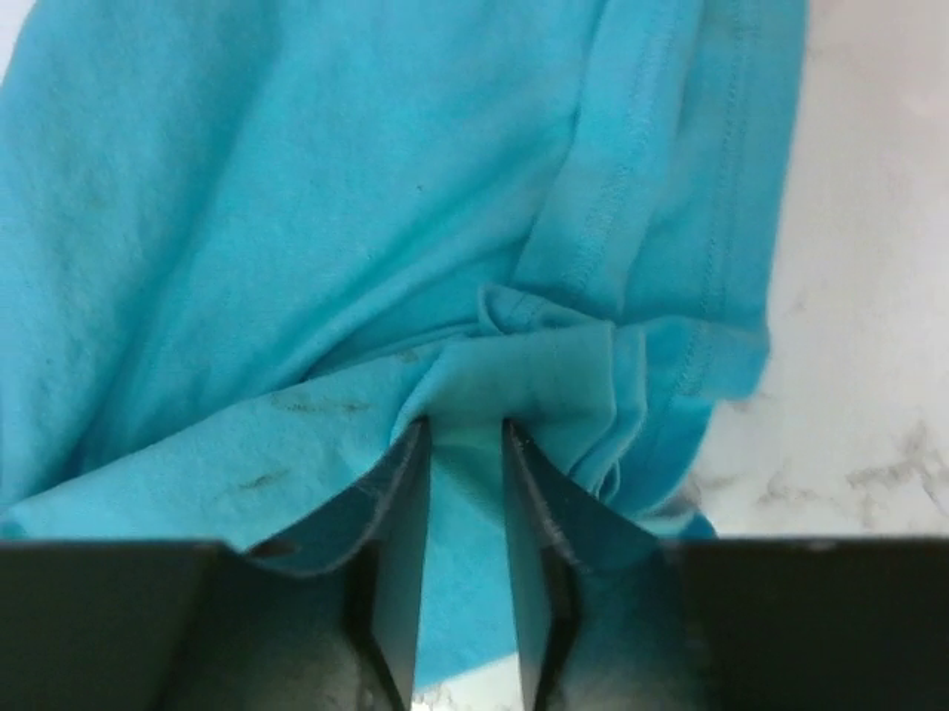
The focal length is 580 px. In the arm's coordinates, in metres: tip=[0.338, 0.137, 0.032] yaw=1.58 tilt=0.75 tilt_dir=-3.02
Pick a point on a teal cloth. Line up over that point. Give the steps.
Teal cloth: at (304, 225)
Going straight down, the gripper lands at: (465, 434)
Gap right in the picture ≈ -0.043 m
Gap up in the picture ≈ 0.054 m
Picture right, in the arm's axes = (cos(yaw), sin(yaw)) = (cos(1.58), sin(1.58)) = (-0.009, 1.000)
Picture up, in the arm's axes = (-sin(yaw), cos(yaw)) = (-1.000, -0.009)
Move = gap right * picture right + gap up * picture up = -0.043 * (-0.009, 1.000) + 0.054 * (-1.000, -0.009) = (-0.054, -0.043) m
New position = tip + move = (0.338, 0.137) + (-0.054, -0.043) = (0.284, 0.094) m
Distance to move = sqrt((-0.054)^2 + (-0.043)^2) = 0.069 m
Lined up before moving (within 0.02 m)? 0.069 >= 0.02, so no
